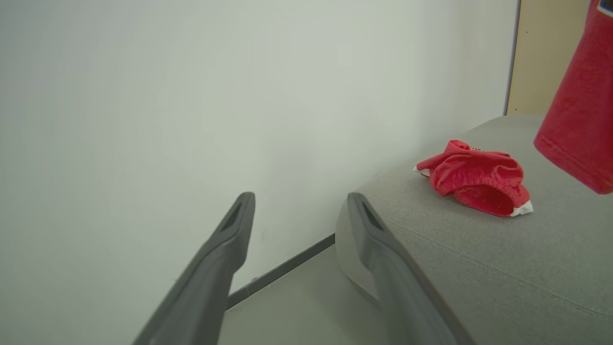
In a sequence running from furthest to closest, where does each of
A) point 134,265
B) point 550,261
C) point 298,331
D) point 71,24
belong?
1. point 298,331
2. point 134,265
3. point 71,24
4. point 550,261

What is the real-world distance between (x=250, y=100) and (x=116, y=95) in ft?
1.007

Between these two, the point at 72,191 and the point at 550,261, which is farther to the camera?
the point at 72,191

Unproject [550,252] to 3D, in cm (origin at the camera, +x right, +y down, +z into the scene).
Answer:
(37.3, 10.6, 33.5)

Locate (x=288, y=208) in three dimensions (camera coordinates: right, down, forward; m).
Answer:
(-0.065, 0.090, 0.822)

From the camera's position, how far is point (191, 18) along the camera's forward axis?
1.740 ft

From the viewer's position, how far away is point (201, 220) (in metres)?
0.666

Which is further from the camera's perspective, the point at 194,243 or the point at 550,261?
the point at 194,243

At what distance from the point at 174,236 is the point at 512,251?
29.50 inches

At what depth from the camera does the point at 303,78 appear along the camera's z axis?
720 mm

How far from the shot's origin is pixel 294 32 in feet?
2.176

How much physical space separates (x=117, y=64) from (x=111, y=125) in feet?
0.434

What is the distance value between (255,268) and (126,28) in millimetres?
743

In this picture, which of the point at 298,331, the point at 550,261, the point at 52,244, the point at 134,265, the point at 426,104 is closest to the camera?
the point at 550,261

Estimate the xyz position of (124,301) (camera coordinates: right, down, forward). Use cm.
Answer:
(-48.7, 31.7, 59.8)

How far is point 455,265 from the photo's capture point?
1.312 feet

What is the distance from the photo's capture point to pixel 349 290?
78.1 cm

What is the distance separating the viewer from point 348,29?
754 millimetres

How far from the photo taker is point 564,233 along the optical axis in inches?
13.85

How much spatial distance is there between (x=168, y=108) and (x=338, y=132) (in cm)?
54.2

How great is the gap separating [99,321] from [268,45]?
864mm

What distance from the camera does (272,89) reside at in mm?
677

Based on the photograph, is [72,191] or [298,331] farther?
[298,331]
